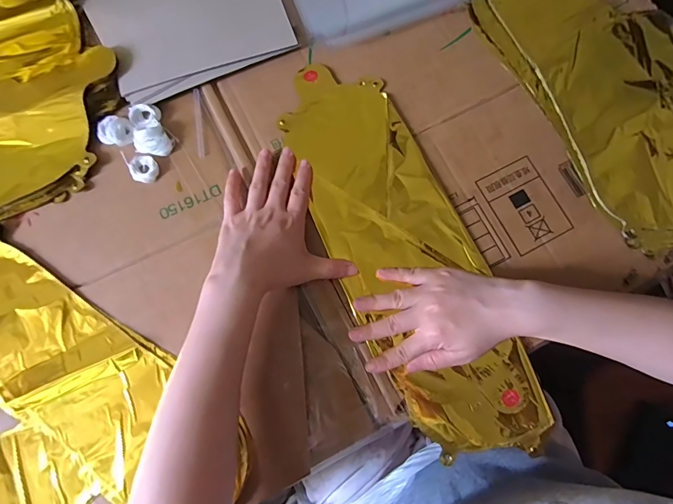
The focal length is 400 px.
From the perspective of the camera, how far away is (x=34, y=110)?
432mm

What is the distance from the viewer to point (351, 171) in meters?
0.41

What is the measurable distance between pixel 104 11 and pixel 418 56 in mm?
357

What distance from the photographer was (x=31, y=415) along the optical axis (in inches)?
14.71

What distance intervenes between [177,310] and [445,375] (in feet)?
0.86

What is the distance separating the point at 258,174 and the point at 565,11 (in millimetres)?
392

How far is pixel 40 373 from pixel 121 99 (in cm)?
28.2

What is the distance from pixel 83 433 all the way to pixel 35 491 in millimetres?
55

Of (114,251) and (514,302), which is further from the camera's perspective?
(114,251)

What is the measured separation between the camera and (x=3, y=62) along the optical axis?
1.652 feet

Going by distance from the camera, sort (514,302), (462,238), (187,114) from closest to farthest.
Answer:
(514,302)
(462,238)
(187,114)

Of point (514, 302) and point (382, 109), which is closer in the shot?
point (514, 302)

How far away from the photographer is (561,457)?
445mm

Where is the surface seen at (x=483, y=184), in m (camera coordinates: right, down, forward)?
(0.155, -0.071, 0.406)

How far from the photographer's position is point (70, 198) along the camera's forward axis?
1.388 ft

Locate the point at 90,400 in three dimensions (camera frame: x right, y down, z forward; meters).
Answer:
(-0.220, 0.134, 0.375)

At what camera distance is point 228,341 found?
0.31 meters

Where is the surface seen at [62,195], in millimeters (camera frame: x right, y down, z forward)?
(-276, -58, 424)

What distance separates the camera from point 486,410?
0.36 m

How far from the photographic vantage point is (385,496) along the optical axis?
0.47 meters

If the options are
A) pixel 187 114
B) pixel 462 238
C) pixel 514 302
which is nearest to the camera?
pixel 514 302

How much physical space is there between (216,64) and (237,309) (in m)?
0.29

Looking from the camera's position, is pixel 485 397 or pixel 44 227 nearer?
pixel 485 397
